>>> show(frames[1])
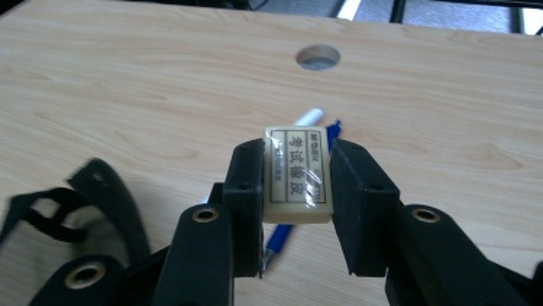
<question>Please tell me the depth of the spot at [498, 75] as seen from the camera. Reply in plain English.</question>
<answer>The camera is 307mm from the spot at [498, 75].</answer>
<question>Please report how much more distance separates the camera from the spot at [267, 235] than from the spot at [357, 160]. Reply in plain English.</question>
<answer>Around 140mm deeper.</answer>
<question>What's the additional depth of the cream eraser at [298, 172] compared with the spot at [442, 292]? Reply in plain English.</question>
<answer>The cream eraser at [298, 172] is 52mm farther back.</answer>
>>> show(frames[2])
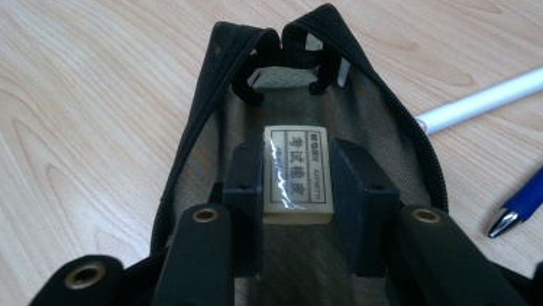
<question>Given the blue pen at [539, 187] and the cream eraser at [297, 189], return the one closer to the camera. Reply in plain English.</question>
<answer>It looks like the cream eraser is nearer.</answer>
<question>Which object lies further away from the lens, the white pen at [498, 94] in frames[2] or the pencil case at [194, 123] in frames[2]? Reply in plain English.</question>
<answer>It's the white pen.</answer>
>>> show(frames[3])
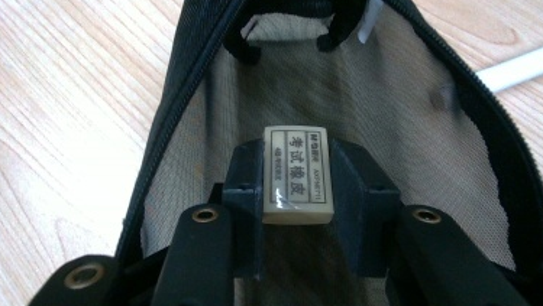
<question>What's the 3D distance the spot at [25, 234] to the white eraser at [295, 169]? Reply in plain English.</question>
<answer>134mm</answer>
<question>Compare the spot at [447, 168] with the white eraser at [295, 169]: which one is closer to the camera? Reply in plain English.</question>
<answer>The white eraser at [295, 169] is closer.</answer>
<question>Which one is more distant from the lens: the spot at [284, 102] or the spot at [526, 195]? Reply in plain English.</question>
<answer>Probably the spot at [284, 102].</answer>
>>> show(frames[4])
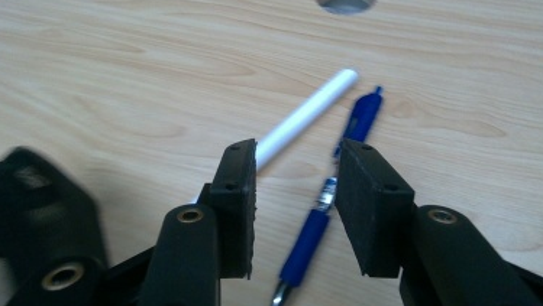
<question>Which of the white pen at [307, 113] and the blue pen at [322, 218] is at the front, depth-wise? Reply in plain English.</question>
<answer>Looks like the blue pen.</answer>
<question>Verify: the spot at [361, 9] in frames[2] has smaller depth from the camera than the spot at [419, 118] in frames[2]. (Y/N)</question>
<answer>N.</answer>
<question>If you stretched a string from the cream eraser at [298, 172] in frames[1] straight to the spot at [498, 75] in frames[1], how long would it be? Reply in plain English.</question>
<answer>Roughly 305mm in a straight line.</answer>
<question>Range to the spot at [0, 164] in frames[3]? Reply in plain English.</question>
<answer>About 152mm.</answer>
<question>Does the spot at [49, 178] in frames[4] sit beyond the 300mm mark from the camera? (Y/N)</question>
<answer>N.</answer>
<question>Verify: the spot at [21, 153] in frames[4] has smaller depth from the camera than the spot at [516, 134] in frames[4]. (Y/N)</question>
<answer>Y.</answer>
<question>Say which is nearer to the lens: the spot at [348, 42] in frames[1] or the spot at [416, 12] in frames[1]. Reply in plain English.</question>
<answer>Closer: the spot at [348, 42] in frames[1]</answer>
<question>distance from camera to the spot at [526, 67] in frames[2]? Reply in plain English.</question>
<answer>199mm from the camera.</answer>
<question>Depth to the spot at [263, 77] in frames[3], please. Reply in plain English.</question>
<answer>Approximately 159mm.</answer>
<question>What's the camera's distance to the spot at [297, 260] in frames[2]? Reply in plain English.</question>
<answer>The camera is 163mm from the spot at [297, 260] in frames[2].</answer>
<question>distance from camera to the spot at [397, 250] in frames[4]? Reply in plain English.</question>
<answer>The depth is 76mm.</answer>
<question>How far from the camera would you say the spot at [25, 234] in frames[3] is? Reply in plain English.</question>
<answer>Roughly 144mm from the viewpoint.</answer>
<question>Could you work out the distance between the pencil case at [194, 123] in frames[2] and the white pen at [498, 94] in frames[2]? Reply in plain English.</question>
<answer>173mm or so.</answer>
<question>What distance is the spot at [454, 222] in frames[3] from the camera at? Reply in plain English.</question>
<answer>The depth is 69mm.</answer>
